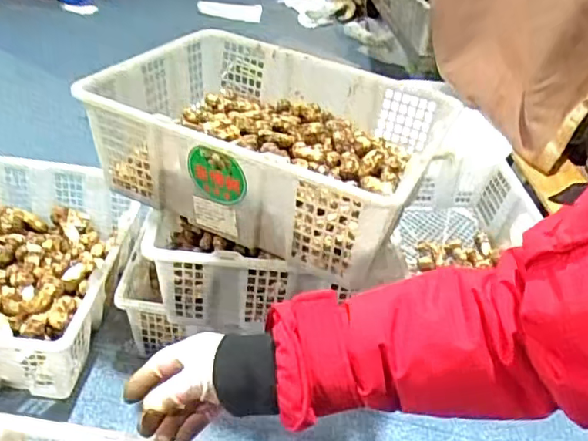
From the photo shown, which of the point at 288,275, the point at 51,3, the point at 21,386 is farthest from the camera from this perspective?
the point at 51,3

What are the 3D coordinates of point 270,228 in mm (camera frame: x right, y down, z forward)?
(-31, 11, 737)

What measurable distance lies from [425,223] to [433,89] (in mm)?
540

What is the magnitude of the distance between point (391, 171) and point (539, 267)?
1.479 feet

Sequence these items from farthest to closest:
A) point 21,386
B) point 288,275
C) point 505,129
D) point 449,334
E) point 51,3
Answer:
point 51,3
point 505,129
point 21,386
point 288,275
point 449,334

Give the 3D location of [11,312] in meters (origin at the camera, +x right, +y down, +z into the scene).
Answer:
(-0.487, 0.158, 0.964)

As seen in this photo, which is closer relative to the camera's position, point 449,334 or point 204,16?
point 449,334

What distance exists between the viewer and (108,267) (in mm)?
971

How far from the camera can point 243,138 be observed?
81.8cm

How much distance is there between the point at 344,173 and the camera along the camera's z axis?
0.770 m

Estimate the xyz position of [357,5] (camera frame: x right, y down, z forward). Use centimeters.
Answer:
(26.5, -90.4, 235.2)

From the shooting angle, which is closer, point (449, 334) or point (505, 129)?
point (449, 334)

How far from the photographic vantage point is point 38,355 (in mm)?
828

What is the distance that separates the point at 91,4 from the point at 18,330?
172.7 cm

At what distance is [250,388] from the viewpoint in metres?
0.445

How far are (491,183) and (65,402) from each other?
3.356 feet

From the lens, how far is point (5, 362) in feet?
2.812

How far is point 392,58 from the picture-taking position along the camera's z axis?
7.432 ft

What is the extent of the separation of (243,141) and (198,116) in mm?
145

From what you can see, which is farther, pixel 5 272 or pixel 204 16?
pixel 204 16

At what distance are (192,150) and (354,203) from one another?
0.216 meters

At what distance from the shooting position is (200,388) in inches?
17.89

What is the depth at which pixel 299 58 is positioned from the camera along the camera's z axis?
88.8 centimetres
